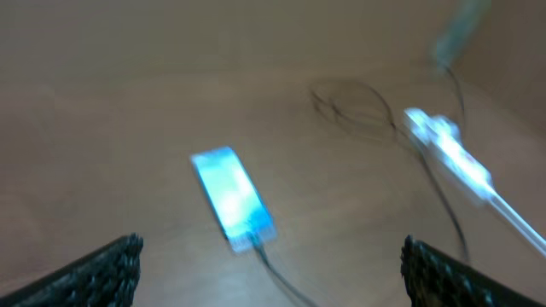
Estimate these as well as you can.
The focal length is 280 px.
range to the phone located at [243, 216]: 41 cm
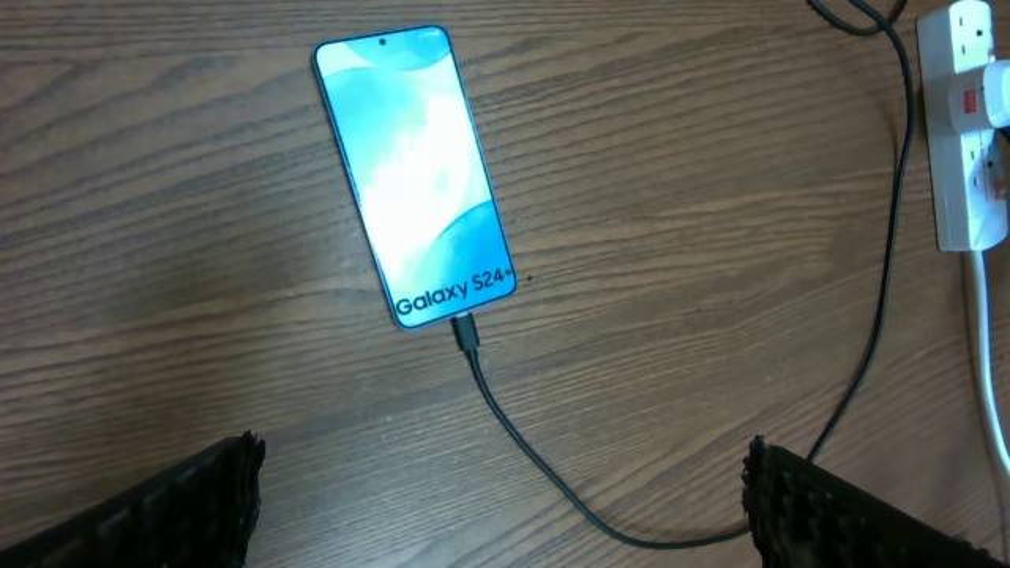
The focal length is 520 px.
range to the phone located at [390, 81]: 27 cm
